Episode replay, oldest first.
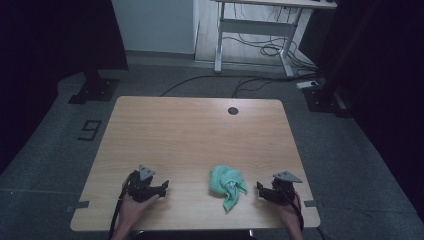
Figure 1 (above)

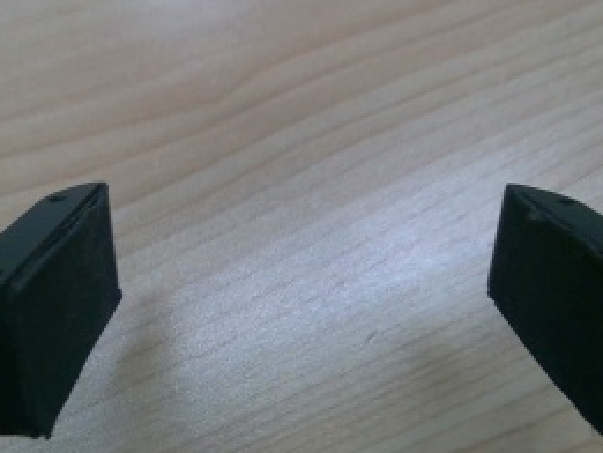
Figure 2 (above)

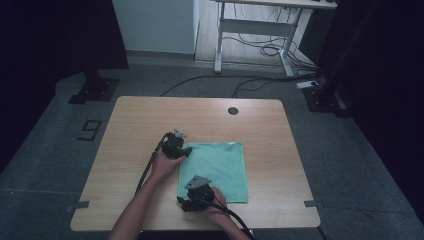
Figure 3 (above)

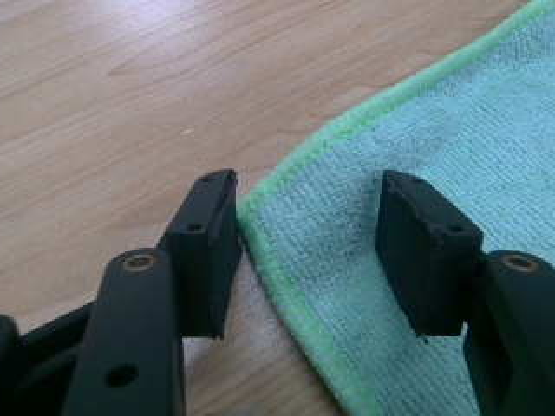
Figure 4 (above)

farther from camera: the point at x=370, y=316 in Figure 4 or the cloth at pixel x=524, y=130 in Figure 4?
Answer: the cloth at pixel x=524, y=130 in Figure 4
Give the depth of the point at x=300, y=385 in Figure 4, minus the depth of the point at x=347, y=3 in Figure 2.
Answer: -3.0 inches
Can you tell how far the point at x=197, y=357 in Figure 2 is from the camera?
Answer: 4.4 inches
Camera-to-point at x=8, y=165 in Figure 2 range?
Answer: 5.2 inches
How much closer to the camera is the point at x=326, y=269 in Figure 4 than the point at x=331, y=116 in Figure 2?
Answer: 2.1 inches
